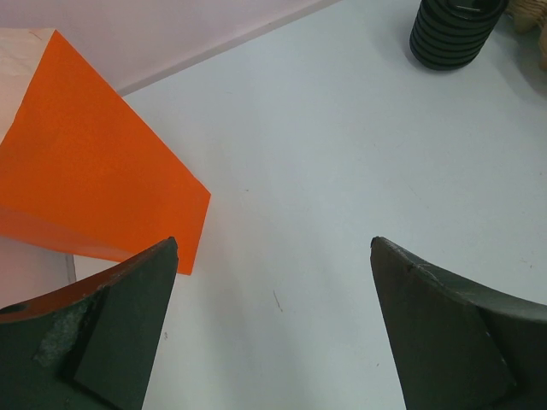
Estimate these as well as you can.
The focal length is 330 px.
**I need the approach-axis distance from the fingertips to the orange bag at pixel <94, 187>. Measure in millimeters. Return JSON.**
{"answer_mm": 84}

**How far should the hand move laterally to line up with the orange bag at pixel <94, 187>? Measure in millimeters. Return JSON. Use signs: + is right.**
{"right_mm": -130}

